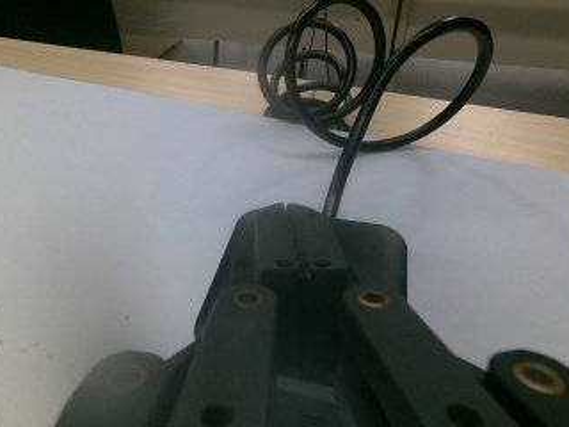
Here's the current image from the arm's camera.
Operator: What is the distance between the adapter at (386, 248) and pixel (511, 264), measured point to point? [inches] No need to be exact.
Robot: The 3D distance between the adapter at (386, 248) and pixel (511, 264) comes to 4 inches.
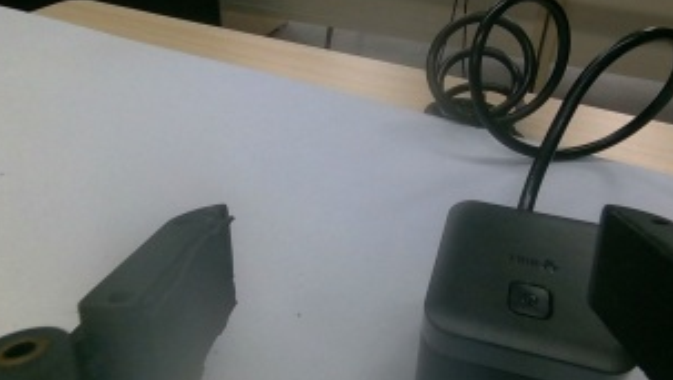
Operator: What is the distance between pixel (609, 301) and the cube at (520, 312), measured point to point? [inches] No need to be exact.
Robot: The 3D distance between pixel (609, 301) and the cube at (520, 312) comes to 2 inches.
